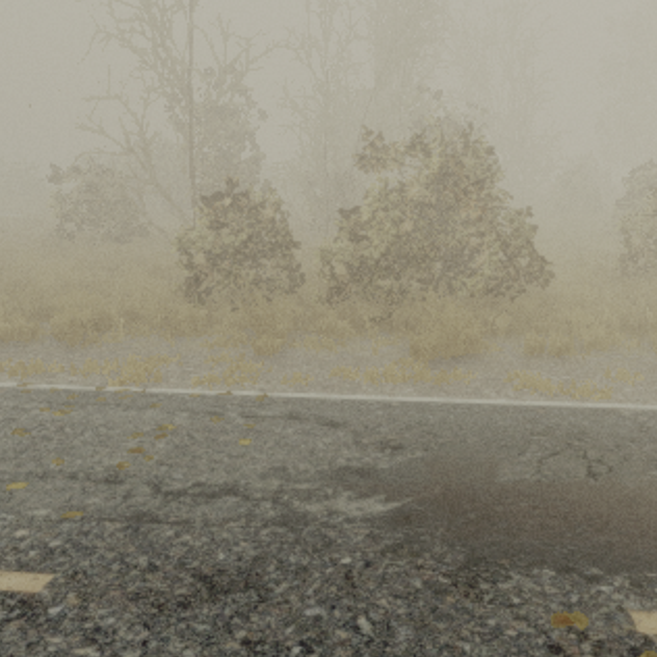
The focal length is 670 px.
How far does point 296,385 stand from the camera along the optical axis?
8446 mm

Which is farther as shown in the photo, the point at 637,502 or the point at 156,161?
the point at 156,161

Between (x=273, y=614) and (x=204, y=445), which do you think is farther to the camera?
(x=204, y=445)

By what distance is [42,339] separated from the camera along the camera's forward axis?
1093 centimetres

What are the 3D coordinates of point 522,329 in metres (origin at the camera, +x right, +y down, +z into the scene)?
(3.20, 0.01, 10.64)

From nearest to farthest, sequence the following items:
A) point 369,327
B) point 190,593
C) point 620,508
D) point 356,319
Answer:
point 190,593
point 620,508
point 369,327
point 356,319

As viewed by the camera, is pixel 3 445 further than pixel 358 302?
No

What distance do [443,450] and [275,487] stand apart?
1.57 m

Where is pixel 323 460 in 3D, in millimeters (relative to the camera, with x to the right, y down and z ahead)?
(-19, 1128, 5886)

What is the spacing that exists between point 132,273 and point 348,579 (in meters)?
11.3

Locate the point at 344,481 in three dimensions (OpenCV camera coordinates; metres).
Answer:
(0.15, 1.22, 5.47)

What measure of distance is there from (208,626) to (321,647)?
66cm

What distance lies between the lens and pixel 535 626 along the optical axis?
372cm

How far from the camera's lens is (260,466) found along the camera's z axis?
229 inches

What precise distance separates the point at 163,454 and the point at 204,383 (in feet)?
7.76

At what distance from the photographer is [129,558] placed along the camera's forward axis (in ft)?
15.1

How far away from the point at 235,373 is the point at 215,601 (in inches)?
199

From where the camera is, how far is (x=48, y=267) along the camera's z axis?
15.0 meters

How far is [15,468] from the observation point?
597 cm

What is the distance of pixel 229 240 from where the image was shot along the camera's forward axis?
11.9m

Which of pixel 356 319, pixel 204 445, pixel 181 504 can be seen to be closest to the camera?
pixel 181 504

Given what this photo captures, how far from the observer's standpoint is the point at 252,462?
5.90m

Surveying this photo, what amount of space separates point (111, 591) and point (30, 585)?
1.71 ft
